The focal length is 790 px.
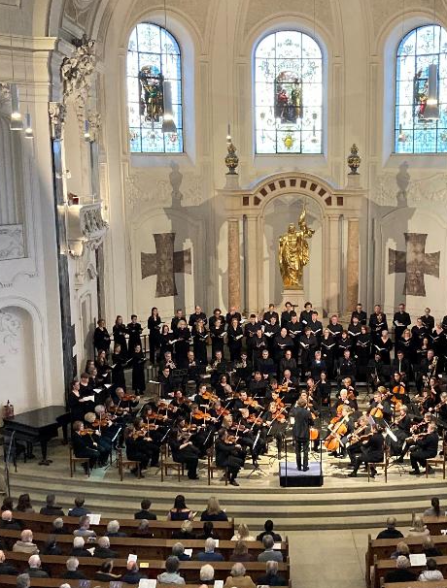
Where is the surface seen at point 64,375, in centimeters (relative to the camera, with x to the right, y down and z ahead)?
(-327, 167, 1660)

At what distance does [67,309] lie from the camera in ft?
54.4

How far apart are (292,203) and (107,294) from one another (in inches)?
232

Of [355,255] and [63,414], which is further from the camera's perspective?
[355,255]

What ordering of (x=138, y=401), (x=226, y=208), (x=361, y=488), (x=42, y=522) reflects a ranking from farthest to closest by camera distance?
(x=226, y=208)
(x=138, y=401)
(x=361, y=488)
(x=42, y=522)

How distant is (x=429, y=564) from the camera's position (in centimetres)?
1000

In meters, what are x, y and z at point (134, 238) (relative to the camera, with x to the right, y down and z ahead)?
(-2.45, -1.56, 21.95)

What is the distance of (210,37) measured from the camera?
2217cm

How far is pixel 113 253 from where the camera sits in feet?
69.4

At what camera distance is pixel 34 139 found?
15618 millimetres

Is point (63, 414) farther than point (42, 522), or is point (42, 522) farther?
point (63, 414)

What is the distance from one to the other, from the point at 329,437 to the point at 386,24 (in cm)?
1273

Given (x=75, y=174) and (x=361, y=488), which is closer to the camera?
(x=361, y=488)

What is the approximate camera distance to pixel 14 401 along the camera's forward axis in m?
16.1

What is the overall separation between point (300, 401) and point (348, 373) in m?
3.36

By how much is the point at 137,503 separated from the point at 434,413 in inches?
222

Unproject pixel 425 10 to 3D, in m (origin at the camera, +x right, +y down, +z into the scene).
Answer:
(5.49, -7.75, 20.85)

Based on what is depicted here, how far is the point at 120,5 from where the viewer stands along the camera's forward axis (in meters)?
20.3

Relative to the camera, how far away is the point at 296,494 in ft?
45.3

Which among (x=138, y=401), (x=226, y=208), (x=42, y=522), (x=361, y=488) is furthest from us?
(x=226, y=208)

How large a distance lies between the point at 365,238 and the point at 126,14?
9.06m

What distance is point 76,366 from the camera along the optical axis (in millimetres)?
17502

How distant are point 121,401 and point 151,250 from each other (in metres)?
7.36
